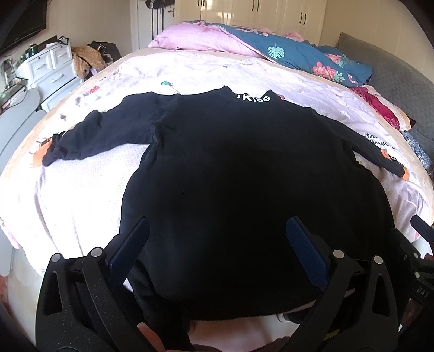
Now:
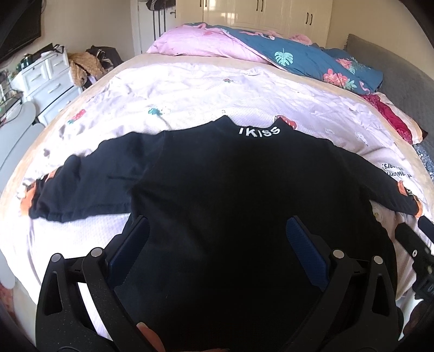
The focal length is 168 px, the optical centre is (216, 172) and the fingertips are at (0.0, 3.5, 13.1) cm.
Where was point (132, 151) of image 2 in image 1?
[151, 104]
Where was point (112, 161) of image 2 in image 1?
[135, 110]
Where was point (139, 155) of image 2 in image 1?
[157, 107]
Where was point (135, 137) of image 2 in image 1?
[153, 95]
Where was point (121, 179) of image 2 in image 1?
[143, 120]
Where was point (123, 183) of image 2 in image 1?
[145, 123]
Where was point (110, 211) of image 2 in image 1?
[133, 141]
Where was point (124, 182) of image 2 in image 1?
[146, 122]
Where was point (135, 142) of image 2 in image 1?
[153, 98]
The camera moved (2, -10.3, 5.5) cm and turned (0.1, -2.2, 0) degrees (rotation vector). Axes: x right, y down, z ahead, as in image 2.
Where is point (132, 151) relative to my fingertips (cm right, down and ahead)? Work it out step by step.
Match in image 1: (151, 104)
Lens distortion: too large to triangulate
Estimated depth ≈ 24.7 cm
Right of the camera ≈ -13.8 cm
Down from the camera ≈ -3.4 cm
From the fingertips = (right, down, depth) − fingertips = (-13.8, -3.4, 24.7) − (0.0, 3.5, 13.1) = (-13.8, -6.9, 11.6) cm
Between the fingers? no
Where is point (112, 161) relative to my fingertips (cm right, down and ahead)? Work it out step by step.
Match in image 1: (135, 110)
Lens distortion: too large to triangulate
Estimated depth ≈ 23.5 cm
Right of the camera ≈ -16.9 cm
Down from the camera ≈ -1.7 cm
From the fingertips = (right, down, depth) − fingertips = (-16.9, -1.7, 23.5) − (0.0, 3.5, 13.1) = (-16.9, -5.2, 10.4) cm
Between the fingers? no
